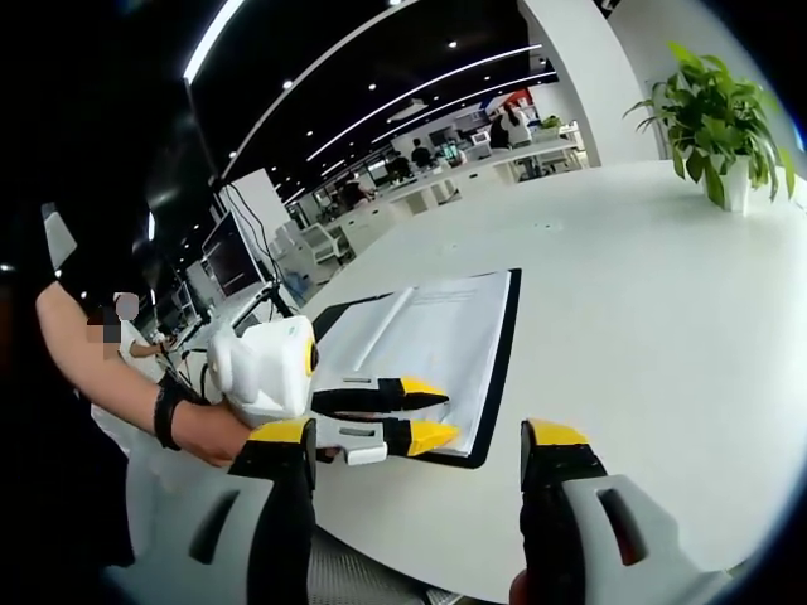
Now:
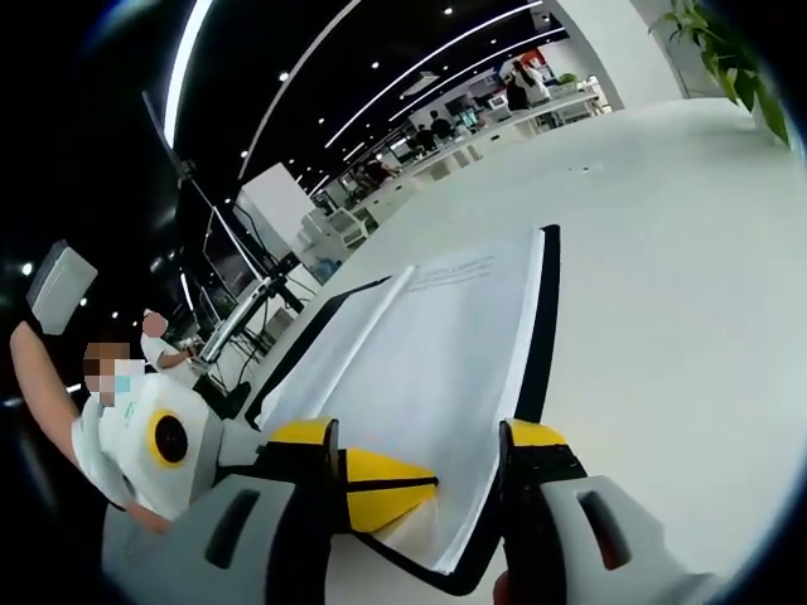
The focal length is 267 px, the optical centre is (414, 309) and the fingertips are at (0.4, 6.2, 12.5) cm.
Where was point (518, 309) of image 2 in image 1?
[490, 331]
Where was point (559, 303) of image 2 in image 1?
[515, 330]
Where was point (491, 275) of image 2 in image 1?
[475, 301]
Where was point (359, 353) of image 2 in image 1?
[376, 347]
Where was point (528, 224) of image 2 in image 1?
[500, 266]
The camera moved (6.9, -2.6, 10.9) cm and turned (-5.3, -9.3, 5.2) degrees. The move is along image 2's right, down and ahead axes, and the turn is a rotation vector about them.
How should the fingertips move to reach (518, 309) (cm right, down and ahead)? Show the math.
Match in image 1: (490, 331)
Lens distortion: too large to triangulate
Depth: about 18.8 cm
Right of the camera: about 7.8 cm
Down from the camera: about 0.0 cm
Offset = (right, down, depth) - fingertips = (7.8, 0.0, 18.8) - (0.4, 6.2, 12.5) = (7.4, -6.2, 6.3) cm
Is that point where the fingertips would close? no
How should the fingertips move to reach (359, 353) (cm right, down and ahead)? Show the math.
Match in image 1: (376, 347)
Lens distortion: small
Corrected for the turn = (376, 347) rotated by (5.3, 9.3, -5.2) degrees = (422, 323)
Disparity in x = 422 - 359 = 63 px
Pixels from centre = 422 - 414 = 8 px
Depth = (focal length * move right - pixels from centre * move ahead) / disparity = (267 * 6.9 - 8 * 10.9) / 63 = (1842.3 - 87.2) / 63 = 1755.1 / 63 = 27.9 cm
Right of the camera = (x - centre x) * depth / focal length = (359 - 414) * 27.9 / 267 = -5.7 cm
Down from the camera = (y - centre y) * depth / focal length = (353 - 309) * 27.9 / 267 = 4.6 cm
Offset = (right, down, depth) - fingertips = (-5.7, 4.6, 27.9) - (0.4, 6.2, 12.5) = (-6.1, -1.6, 15.4) cm
Is that point where the fingertips would close? no
